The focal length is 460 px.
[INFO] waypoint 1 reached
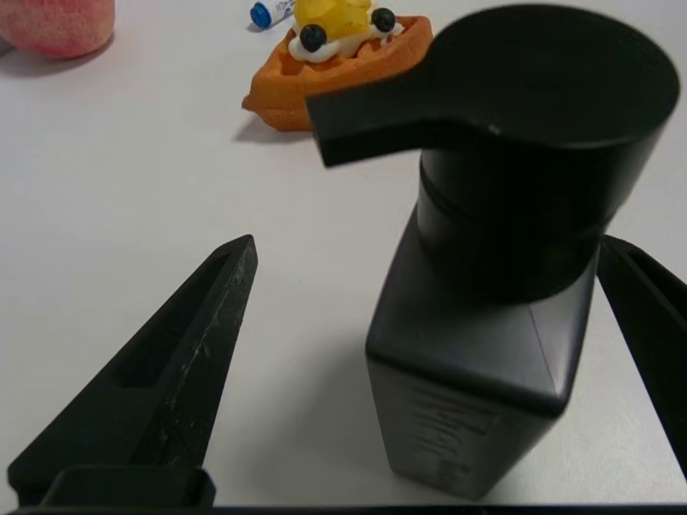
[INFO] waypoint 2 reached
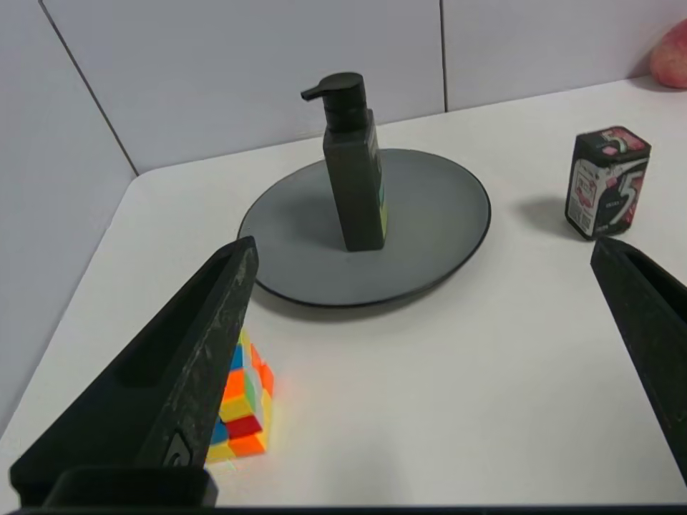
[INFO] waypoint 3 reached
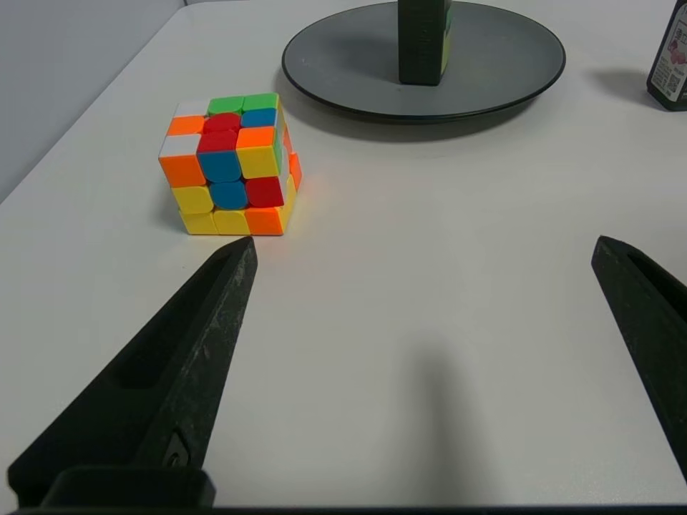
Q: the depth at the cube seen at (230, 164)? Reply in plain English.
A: 235 millimeters, roughly.
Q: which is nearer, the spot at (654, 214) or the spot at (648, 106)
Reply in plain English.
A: The spot at (654, 214) is closer to the camera.
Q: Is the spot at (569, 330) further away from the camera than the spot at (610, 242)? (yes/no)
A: yes
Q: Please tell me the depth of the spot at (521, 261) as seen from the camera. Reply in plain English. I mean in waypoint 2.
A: Maybe 363 millimeters.
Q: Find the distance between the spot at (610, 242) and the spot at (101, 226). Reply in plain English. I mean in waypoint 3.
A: That's roughly 280 millimeters.
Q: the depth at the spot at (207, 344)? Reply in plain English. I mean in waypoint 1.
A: Depth: 89 millimeters.
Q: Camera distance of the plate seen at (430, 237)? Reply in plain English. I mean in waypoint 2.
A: It's about 397 millimeters away.
